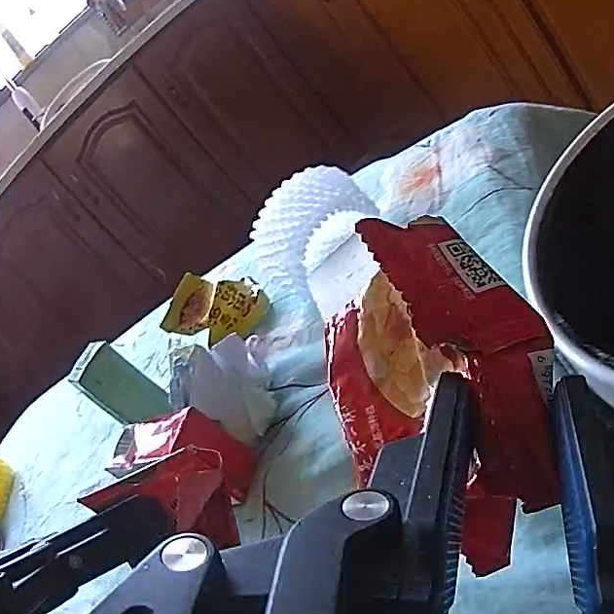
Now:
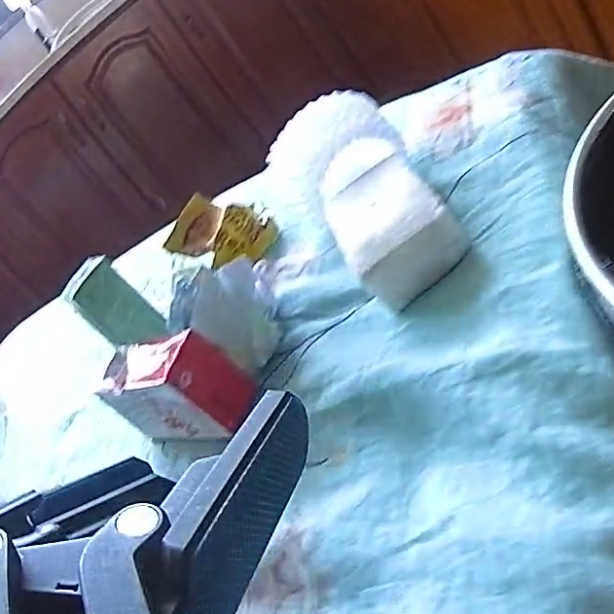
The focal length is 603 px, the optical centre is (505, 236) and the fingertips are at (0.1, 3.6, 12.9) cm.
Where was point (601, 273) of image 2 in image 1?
[556, 330]
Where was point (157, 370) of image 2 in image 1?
[162, 445]
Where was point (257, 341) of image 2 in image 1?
[253, 414]
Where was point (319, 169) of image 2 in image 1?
[300, 243]
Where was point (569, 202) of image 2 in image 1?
[527, 260]
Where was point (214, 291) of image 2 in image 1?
[209, 369]
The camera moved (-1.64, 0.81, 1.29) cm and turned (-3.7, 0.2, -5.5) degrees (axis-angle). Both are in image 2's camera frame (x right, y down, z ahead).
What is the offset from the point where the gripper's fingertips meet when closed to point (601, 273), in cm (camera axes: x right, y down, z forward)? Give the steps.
Match in image 1: (556, 330)
Lens distortion: small
Without the rotation = (556, 330) rotated by (3.7, -0.2, 5.5) degrees = (546, 295)
Shift in x = 546 - 601 = -55 px
Pixels from centre = 546 - 505 = 41 px
Depth = (focal length * move right - pixels from centre * move ahead) / shift = (603 * (-1.64) - 41 * 1.29) / (-55) = (-988.92 - 52.89) / (-55) = -1041.81 / (-55) = 18.9 cm
Right of the camera = (x - centre x) * depth / focal length = (601 - 505) * 18.9 / 603 = 3.0 cm
Down from the camera = (y - centre y) * depth / focal length = (273 - 236) * 18.9 / 603 = 1.2 cm
From the fingertips = (right, down, depth) - fingertips = (3.0, 1.2, 18.9) - (0.1, 3.6, 12.9) = (2.9, -2.4, 6.0) cm
Between the fingers? no
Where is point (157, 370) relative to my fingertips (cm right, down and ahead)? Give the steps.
Match in image 1: (162, 445)
Lens distortion: too large to triangulate
Estimated depth ~ 24.1 cm
Right of the camera ~ -16.2 cm
Down from the camera ~ 6.2 cm
From the fingertips = (right, down, depth) - fingertips = (-16.2, 6.2, 24.1) - (0.1, 3.6, 12.9) = (-16.3, 2.6, 11.2) cm
Between the fingers? no
